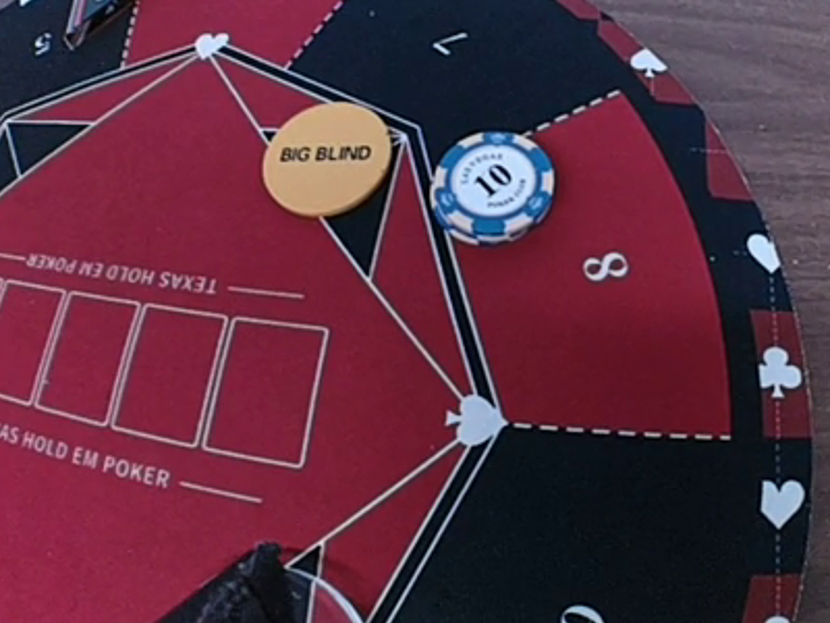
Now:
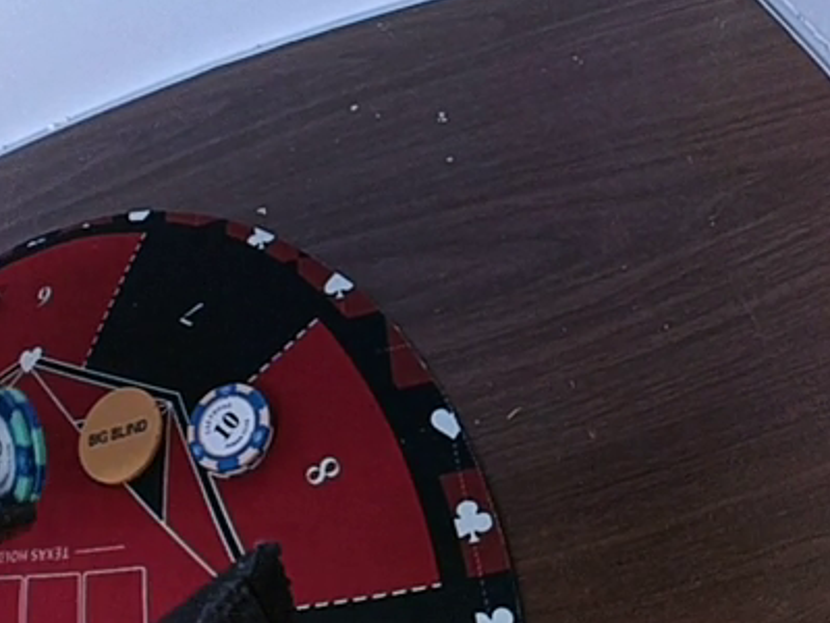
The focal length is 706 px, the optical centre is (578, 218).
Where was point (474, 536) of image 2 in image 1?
[778, 391]
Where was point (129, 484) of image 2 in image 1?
[327, 221]
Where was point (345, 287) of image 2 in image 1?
[656, 67]
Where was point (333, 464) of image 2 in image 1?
[620, 262]
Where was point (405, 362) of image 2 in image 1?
[723, 170]
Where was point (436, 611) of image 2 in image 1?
[717, 468]
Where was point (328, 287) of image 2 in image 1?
[636, 61]
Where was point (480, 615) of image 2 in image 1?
[768, 484]
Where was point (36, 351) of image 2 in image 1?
[220, 38]
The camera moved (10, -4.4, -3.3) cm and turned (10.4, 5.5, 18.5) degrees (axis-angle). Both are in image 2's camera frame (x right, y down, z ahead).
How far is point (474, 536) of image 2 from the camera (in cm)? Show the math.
Same point in image 1: (778, 391)
Lens distortion: too large to triangulate
Depth by eye ≈ 23.6 cm
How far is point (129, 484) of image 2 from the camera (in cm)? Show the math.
Same point in image 1: (327, 221)
Lens distortion: too large to triangulate
Depth by eye ≈ 25.0 cm
